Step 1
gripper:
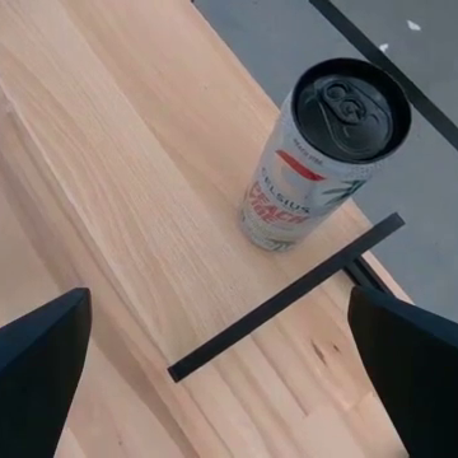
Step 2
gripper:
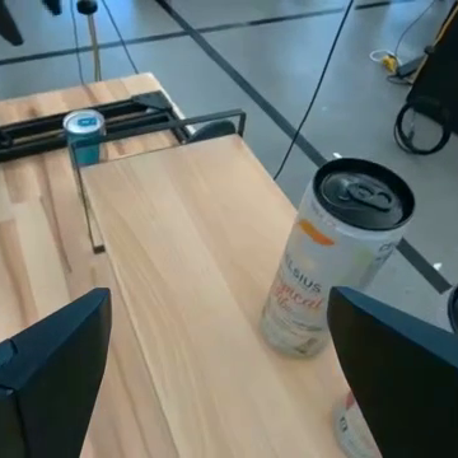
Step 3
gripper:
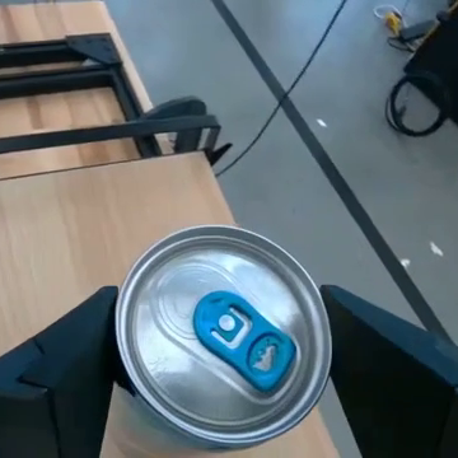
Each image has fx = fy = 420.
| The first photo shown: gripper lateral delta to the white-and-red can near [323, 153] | right by 1.9 inches |
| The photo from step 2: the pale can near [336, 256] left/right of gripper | right |
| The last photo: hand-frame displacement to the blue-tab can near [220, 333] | left by 0.1 inches, down by 0.1 inches, back by 0.4 inches |
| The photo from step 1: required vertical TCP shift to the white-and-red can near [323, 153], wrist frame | up by 1.0 inches |
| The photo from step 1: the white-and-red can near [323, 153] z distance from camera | 7.0 inches |
